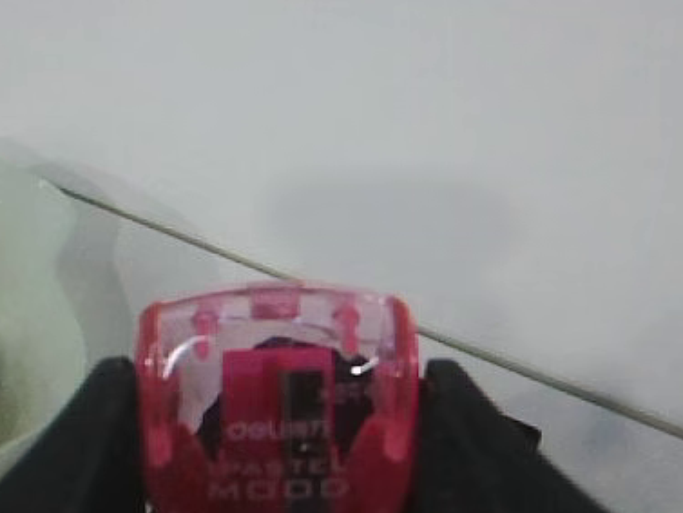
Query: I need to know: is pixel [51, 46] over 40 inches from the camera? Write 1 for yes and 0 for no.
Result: 0
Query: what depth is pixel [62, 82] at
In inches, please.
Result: 17.6
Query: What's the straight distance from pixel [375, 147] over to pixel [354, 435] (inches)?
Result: 11.7
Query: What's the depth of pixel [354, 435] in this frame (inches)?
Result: 4.5
